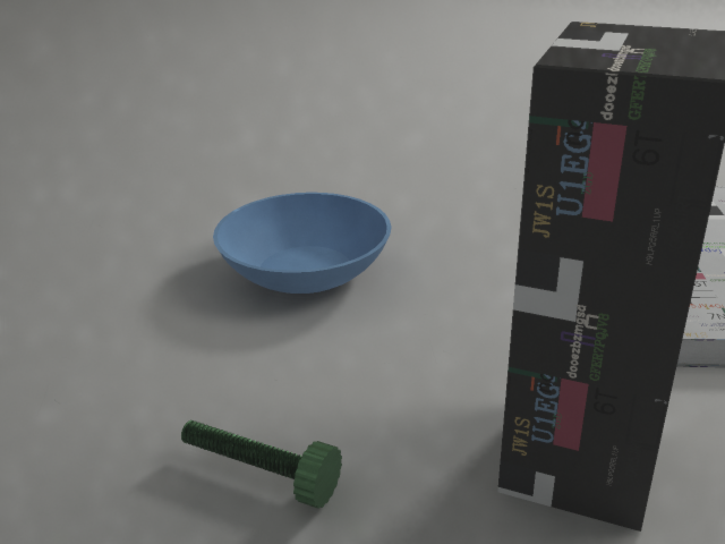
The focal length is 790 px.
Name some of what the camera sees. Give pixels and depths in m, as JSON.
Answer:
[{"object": "bowl", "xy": [303, 240], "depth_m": 0.587}, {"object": "box", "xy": [607, 260], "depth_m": 0.294}, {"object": "bolt", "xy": [306, 469], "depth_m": 0.354}]

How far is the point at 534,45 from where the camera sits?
1097mm

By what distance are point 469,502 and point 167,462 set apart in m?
0.15

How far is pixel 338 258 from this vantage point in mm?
567

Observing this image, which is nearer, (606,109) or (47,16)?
(606,109)

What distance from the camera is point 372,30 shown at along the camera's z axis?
3.952ft

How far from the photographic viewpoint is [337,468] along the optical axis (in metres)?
0.37

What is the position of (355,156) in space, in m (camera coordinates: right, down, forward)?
(-0.007, -0.110, 0.750)

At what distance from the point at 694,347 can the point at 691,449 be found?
75mm

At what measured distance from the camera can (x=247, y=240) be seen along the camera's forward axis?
569 millimetres

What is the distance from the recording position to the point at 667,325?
0.30 meters

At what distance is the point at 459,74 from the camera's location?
0.98 meters

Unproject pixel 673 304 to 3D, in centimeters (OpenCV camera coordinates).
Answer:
(11.6, 1.2, 29.2)

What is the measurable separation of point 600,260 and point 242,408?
22.0 centimetres

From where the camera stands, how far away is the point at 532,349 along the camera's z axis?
1.069ft

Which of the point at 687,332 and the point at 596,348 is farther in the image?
the point at 687,332

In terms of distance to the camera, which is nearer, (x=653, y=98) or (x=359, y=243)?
(x=653, y=98)

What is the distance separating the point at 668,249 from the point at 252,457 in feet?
0.69
